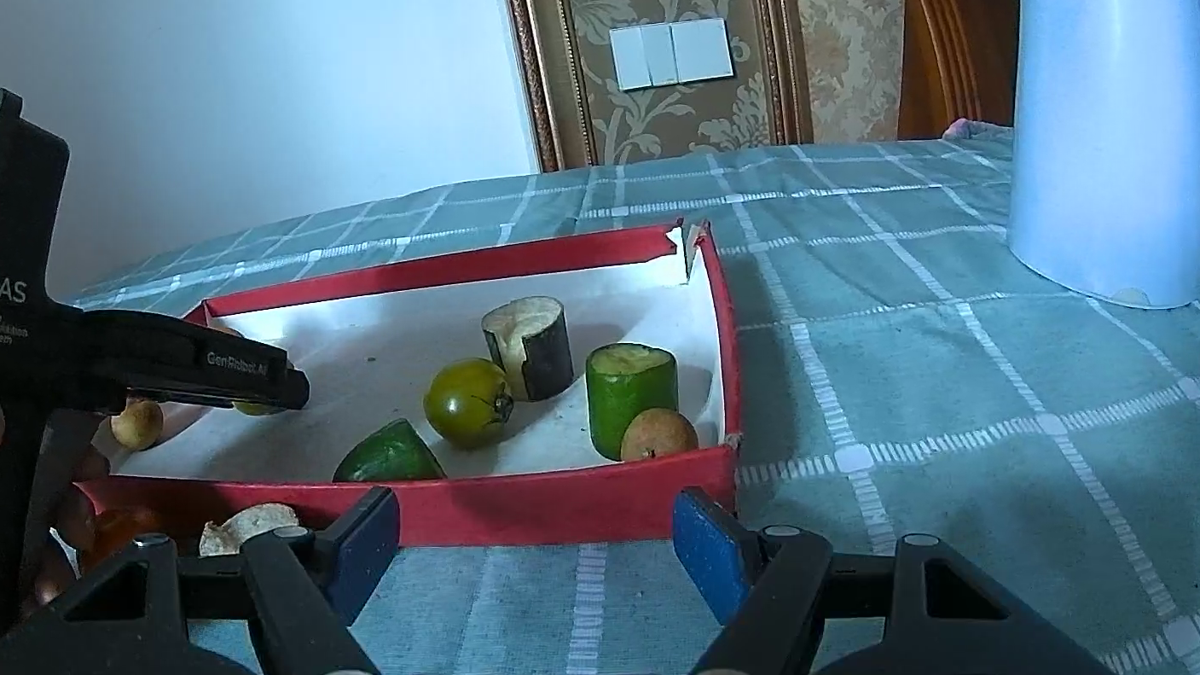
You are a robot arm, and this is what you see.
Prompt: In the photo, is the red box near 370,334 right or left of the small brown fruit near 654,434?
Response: Left.

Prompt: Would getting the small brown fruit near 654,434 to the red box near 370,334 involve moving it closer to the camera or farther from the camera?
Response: Farther.

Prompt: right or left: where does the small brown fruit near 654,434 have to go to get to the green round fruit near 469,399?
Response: Left.

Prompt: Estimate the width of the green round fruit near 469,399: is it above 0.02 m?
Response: Yes.

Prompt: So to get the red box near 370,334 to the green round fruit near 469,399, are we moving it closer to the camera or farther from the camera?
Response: Closer.

